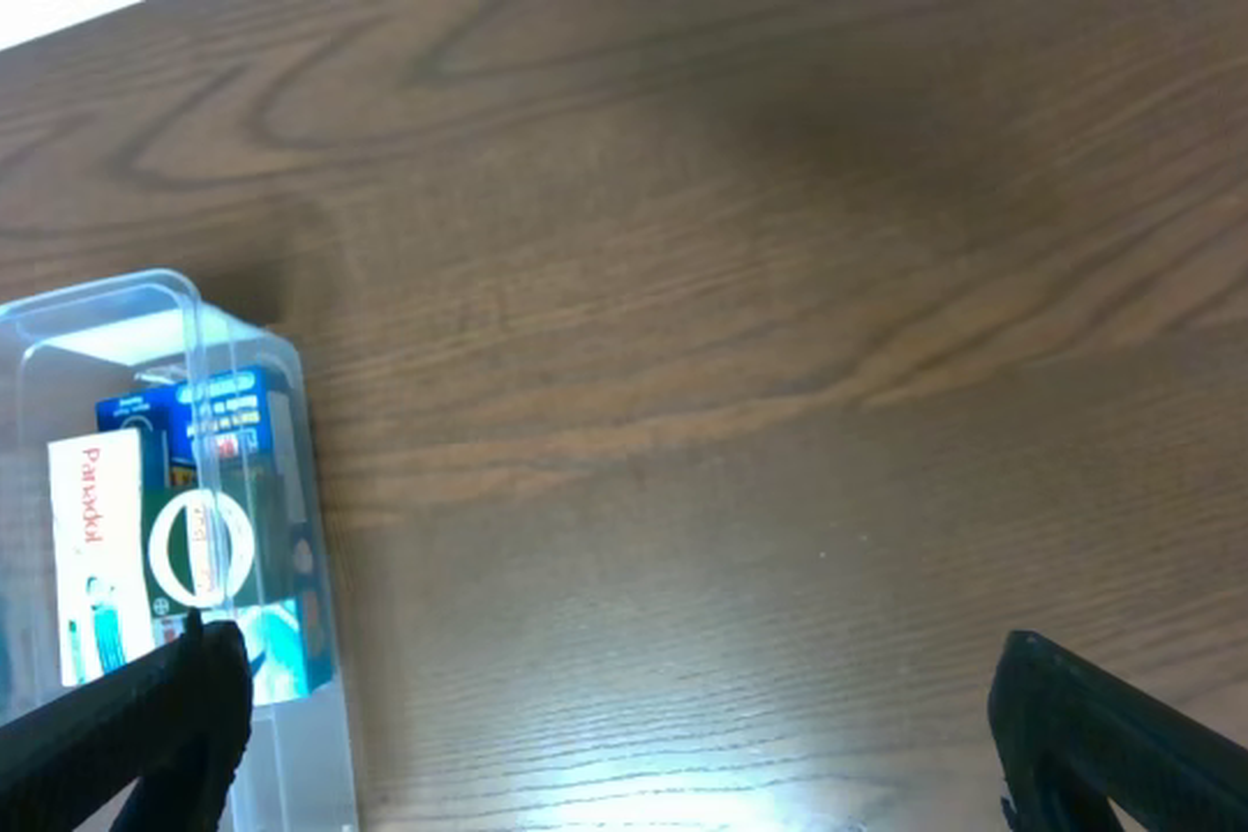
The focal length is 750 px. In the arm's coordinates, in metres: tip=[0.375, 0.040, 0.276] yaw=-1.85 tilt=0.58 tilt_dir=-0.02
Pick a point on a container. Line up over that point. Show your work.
Container: pixel (49, 354)
Going straight down, the gripper lands at: (716, 556)
Error right in the picture ≈ -0.334 m
Error up in the picture ≈ 0.097 m
Picture right, in the arm's axes = (cos(yaw), sin(yaw)) = (cos(-1.85), sin(-1.85)) = (-0.276, -0.961)
Picture up, in the arm's axes = (-sin(yaw), cos(yaw)) = (0.961, -0.276)
Move = error right * picture right + error up * picture up = -0.334 * (-0.276, -0.961) + 0.097 * (0.961, -0.276) = (0.185, 0.294) m
New position = tip + move = (0.375, 0.040) + (0.185, 0.294) = (0.560, 0.334) m
Length of the move = sqrt(0.185^2 + 0.294^2) = 0.347 m
Lined up to begin with (within 0.02 m)? 0.347 >= 0.02, so no
